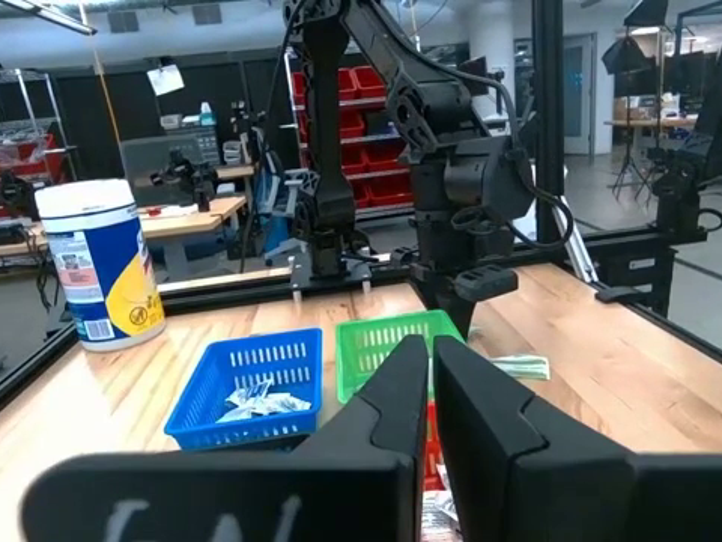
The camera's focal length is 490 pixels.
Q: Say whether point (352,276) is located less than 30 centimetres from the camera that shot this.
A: No
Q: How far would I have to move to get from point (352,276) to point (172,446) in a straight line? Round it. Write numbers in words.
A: Thirty-eight centimetres
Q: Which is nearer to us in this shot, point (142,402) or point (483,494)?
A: Point (483,494)
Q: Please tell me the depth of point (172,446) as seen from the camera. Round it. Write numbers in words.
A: Forty-two centimetres
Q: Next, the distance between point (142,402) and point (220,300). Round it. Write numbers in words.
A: Twenty-six centimetres
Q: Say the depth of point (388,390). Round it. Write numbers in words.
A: Eight centimetres
